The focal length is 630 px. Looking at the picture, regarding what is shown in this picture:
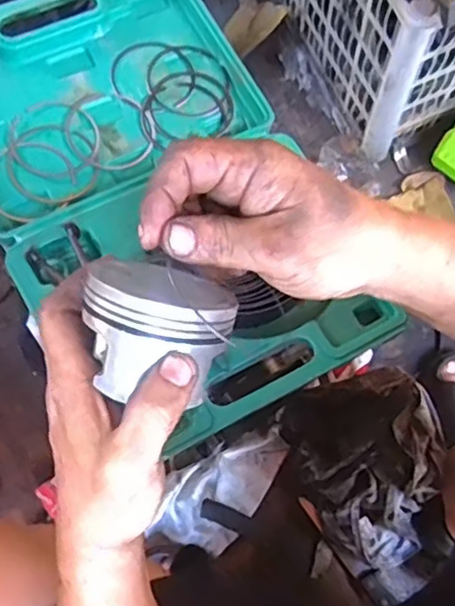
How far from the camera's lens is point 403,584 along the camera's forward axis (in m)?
0.742

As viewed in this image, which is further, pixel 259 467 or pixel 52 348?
pixel 259 467

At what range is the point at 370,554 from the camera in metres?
0.751

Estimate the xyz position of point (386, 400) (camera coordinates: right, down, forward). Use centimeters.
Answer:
(19.0, 11.9, 73.4)

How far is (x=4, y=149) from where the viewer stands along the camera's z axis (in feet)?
1.922

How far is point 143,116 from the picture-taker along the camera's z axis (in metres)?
0.609

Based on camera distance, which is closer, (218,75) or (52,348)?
(52,348)

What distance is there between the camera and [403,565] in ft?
2.440

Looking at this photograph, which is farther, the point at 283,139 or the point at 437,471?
the point at 437,471

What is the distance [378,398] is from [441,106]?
17.46 inches

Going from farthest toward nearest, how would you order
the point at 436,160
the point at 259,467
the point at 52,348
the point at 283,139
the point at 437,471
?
the point at 436,160 > the point at 259,467 > the point at 437,471 > the point at 283,139 > the point at 52,348

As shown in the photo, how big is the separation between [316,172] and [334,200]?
0.050ft

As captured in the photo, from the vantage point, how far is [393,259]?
0.307 m

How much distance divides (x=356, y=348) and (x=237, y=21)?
27.84 inches

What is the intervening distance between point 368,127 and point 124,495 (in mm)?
770

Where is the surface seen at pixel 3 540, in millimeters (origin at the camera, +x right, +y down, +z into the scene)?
(-135, 145, 372)

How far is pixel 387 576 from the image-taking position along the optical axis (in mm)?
740

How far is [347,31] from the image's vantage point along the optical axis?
0.882 metres

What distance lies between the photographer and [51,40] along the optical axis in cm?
63.3

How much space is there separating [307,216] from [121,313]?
0.310 feet

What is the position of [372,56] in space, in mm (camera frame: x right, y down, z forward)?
(187, -306, 841)

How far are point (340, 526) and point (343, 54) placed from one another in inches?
24.95

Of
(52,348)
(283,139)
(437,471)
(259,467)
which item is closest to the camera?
(52,348)
